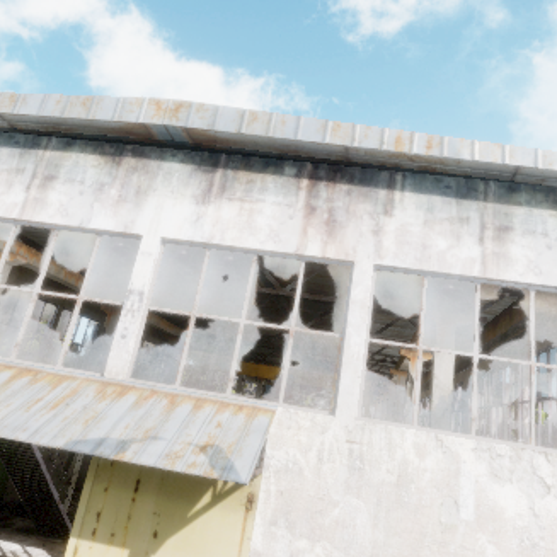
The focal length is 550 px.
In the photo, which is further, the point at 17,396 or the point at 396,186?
the point at 396,186

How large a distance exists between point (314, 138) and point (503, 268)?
4131mm

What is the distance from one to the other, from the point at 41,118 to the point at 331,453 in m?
8.53

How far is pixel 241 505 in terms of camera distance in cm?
932

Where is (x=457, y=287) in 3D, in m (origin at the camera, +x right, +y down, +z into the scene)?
(3.70, 0.10, 11.22)

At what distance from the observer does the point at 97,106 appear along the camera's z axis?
10820mm

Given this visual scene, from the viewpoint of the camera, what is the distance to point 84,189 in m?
11.1

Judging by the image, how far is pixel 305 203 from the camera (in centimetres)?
1037

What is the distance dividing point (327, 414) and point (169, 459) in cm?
274

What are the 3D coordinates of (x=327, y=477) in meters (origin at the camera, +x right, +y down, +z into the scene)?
(0.81, 3.02, 9.23)

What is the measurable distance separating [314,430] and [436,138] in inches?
216

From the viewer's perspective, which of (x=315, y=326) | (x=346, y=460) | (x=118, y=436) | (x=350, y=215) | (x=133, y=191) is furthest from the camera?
(x=315, y=326)

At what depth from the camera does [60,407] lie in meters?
9.17

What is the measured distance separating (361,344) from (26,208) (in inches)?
282

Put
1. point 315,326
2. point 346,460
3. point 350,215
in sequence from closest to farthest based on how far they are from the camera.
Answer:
point 346,460
point 350,215
point 315,326

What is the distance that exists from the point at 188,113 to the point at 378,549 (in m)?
8.12

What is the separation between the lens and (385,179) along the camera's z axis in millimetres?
10249

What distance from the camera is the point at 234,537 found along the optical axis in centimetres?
923

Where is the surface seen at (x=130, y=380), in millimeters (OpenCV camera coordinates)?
(-2579, 1685, 10205)

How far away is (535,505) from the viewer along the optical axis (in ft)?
28.6

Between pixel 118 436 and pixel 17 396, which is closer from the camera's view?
pixel 118 436

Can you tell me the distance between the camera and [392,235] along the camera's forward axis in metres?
9.98

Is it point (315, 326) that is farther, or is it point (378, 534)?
point (315, 326)
